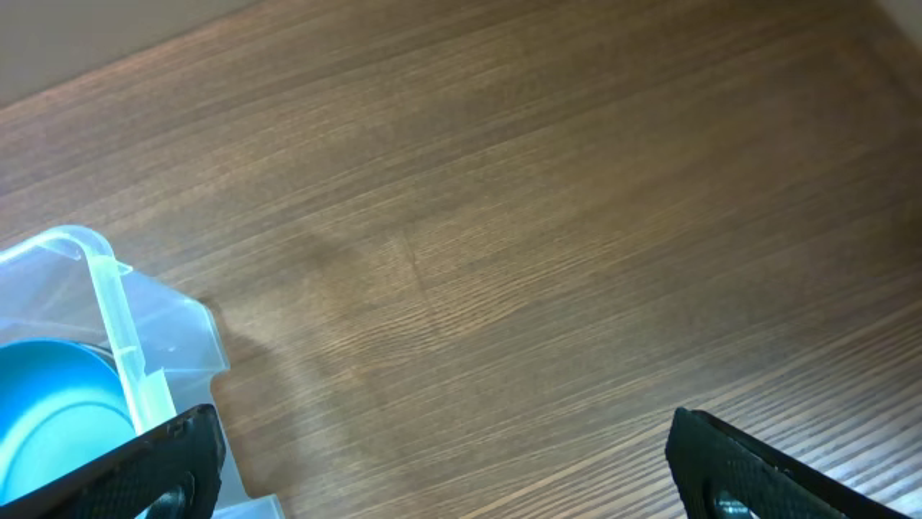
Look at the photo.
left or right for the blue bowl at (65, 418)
left
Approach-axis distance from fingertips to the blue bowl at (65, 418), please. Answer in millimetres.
185 millimetres
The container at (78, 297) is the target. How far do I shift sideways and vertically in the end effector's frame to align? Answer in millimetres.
256 millimetres to the left / 83 millimetres down
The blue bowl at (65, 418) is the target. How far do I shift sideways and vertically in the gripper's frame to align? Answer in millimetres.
287 millimetres to the left / 176 millimetres down
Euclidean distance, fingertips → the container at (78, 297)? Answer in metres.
0.334 metres
